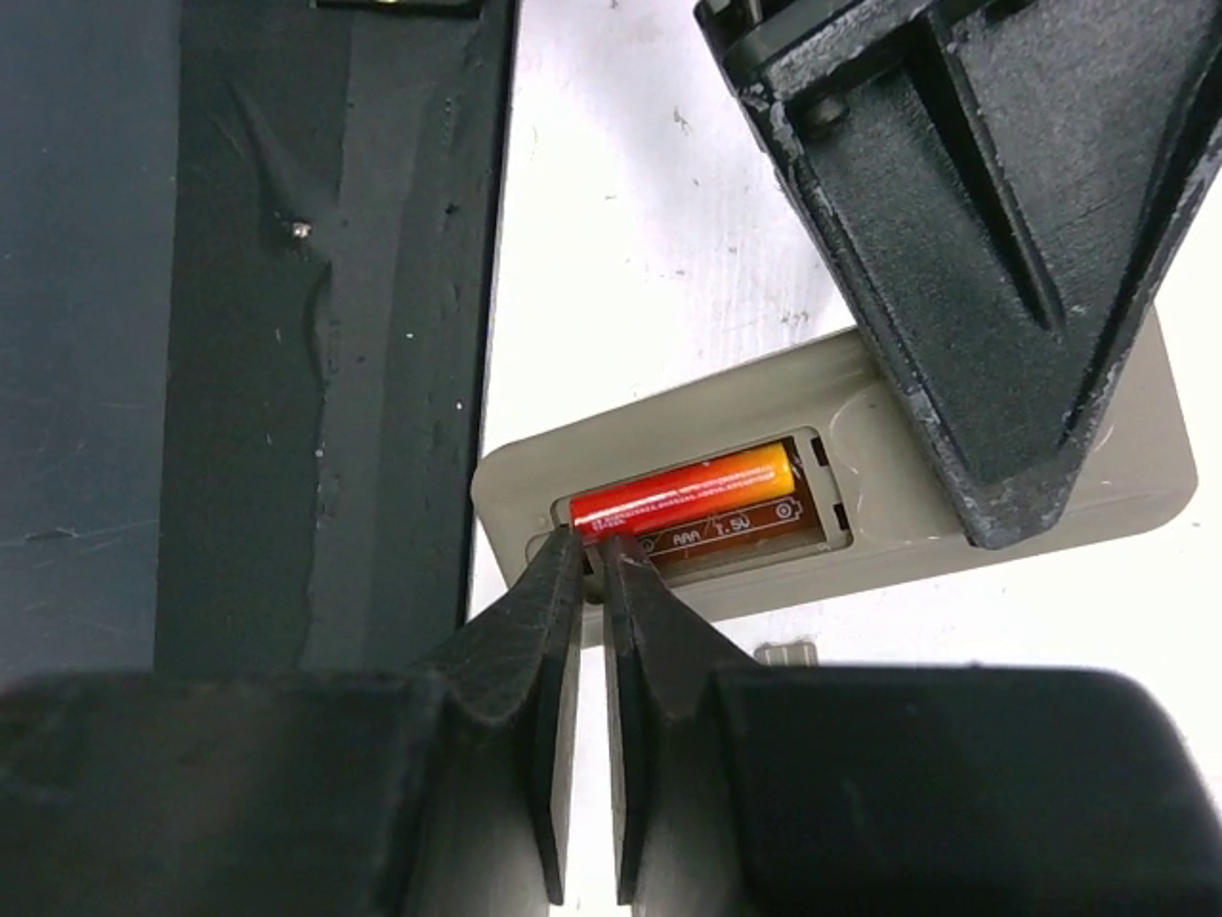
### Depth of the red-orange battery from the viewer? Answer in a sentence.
The depth is 135 mm.

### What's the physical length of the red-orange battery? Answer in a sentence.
My estimate is 43 mm.

